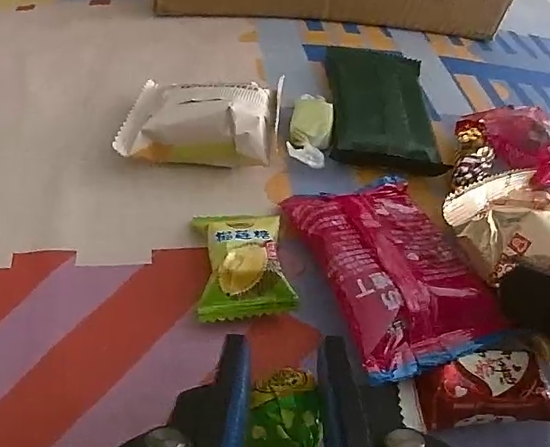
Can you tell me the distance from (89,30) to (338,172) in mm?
166

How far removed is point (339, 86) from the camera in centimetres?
22.3

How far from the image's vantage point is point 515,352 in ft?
0.454

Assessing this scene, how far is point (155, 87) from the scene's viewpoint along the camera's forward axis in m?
0.203

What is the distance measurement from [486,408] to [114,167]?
16.1cm

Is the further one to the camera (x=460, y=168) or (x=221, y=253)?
(x=460, y=168)

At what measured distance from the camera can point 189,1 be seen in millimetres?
251

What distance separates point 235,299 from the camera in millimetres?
149

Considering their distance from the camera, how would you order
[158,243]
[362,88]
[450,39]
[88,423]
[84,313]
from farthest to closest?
[450,39] → [362,88] → [158,243] → [84,313] → [88,423]

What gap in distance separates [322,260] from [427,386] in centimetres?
5.4

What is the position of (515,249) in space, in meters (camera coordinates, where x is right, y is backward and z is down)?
(0.078, -0.143, 0.008)

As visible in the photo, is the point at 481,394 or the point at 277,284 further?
the point at 277,284

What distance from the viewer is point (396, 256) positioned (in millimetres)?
153

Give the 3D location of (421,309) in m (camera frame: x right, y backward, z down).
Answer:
(0.045, -0.140, 0.026)

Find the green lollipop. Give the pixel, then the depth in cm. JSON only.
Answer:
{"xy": [284, 413], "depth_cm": 11.4}

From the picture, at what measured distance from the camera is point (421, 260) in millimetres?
152

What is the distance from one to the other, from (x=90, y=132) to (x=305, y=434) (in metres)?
0.151

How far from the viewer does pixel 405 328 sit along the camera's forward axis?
137mm
